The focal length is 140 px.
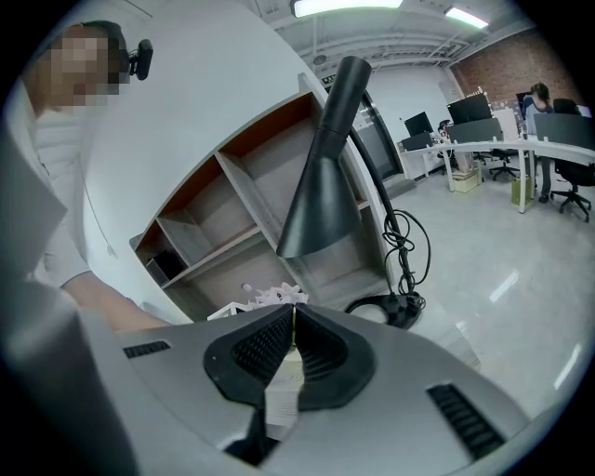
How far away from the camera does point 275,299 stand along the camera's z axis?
1.037 ft

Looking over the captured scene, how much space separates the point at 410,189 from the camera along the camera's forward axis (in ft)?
8.208

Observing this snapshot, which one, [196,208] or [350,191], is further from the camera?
[196,208]

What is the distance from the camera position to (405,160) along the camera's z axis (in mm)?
2475

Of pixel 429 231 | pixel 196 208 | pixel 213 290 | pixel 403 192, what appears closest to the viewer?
pixel 196 208

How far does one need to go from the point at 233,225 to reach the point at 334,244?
0.371m

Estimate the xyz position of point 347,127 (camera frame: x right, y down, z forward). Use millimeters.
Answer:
(64, -140, 149)

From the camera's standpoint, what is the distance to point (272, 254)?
0.524 metres

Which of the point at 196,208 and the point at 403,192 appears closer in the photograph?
the point at 196,208

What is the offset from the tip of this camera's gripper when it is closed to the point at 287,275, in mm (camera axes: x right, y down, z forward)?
(-34, 108, 451)

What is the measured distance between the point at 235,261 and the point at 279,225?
263 mm

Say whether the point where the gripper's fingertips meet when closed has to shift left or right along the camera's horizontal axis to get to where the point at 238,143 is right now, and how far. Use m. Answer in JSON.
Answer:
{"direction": "left", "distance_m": 0.140}

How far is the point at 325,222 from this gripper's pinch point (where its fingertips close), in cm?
10.7

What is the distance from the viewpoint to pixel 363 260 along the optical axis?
506mm

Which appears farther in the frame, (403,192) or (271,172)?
(403,192)

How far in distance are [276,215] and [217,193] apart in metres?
0.229

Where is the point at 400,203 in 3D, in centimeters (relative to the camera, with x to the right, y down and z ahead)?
(191.9, -61.7, 226.1)

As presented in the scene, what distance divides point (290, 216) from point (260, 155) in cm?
30.5

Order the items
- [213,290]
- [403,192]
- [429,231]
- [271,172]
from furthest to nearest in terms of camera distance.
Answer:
[403,192] > [429,231] > [213,290] > [271,172]

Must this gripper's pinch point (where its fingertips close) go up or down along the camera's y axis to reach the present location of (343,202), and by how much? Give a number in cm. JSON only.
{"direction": "up", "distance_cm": 9.7}

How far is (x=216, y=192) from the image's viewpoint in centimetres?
44.4

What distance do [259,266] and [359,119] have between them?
3519 mm

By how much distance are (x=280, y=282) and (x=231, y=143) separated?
0.515 metres

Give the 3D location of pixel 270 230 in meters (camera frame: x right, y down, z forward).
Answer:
(-0.072, -0.015, 0.360)

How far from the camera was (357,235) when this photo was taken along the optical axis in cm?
47.2

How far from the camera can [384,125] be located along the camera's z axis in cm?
224.0

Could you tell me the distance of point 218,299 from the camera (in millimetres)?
657
